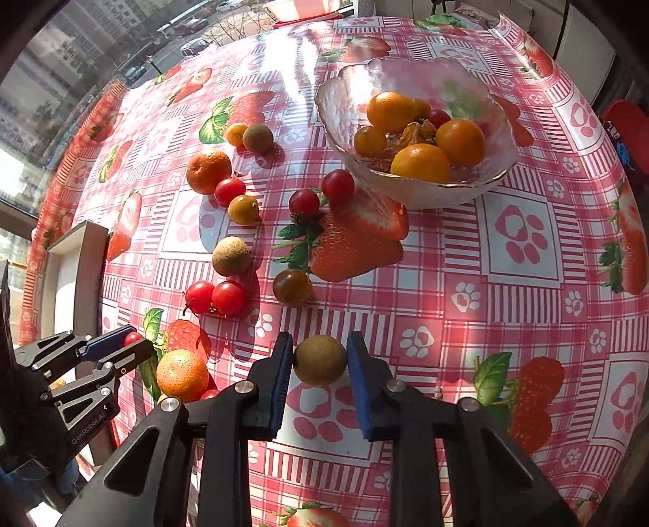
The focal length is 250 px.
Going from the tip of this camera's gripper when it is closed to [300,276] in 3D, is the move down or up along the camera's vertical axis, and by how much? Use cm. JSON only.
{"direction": "up", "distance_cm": 3.7}

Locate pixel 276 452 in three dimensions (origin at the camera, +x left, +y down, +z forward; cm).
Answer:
(2.7, 11.5, 13.3)

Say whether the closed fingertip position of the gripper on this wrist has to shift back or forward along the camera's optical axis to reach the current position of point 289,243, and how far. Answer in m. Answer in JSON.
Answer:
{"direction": "forward", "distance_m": 0.033}

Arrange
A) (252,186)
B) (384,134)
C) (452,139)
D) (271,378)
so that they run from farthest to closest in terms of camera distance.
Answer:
1. (252,186)
2. (384,134)
3. (452,139)
4. (271,378)

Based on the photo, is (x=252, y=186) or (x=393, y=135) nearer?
(x=393, y=135)

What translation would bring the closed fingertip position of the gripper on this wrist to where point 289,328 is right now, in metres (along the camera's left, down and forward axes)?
(0.019, -0.005, 0.021)

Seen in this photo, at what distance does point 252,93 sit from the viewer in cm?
21.5

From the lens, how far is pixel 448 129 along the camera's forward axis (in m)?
0.122

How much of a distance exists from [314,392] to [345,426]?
29mm

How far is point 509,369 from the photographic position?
0.370ft

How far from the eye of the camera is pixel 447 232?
141mm

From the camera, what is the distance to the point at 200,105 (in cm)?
23.7

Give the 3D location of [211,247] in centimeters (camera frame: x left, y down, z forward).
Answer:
(8.1, -2.2, 17.7)

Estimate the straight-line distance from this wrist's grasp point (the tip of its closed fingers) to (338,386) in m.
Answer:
0.030

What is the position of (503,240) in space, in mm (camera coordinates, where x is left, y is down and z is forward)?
(-122, -24, 131)

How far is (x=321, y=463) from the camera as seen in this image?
0.126 meters

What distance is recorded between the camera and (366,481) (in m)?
0.117

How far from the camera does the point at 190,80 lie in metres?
0.269

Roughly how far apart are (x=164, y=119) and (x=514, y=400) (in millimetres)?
476

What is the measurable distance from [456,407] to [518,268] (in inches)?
4.56

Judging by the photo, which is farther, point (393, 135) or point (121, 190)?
point (121, 190)

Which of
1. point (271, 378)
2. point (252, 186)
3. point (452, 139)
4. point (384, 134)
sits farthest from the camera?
point (252, 186)

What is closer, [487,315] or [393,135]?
[487,315]

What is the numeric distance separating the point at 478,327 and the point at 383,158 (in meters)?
0.125

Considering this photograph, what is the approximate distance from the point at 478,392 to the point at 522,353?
0.127 feet

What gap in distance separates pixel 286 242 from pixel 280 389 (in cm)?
10.4

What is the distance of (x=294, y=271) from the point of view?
0.468 feet
